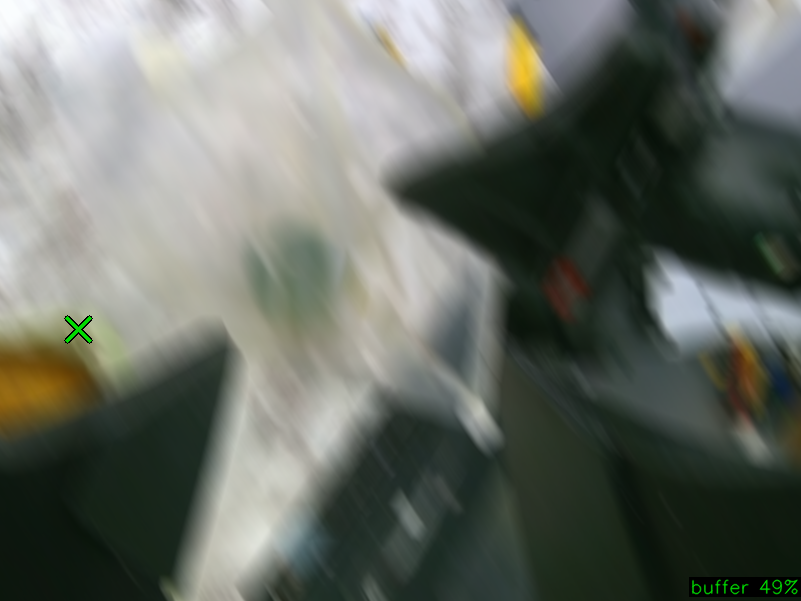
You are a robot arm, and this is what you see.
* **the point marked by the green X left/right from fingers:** 14.5 cm left
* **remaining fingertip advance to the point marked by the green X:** 6.9 cm
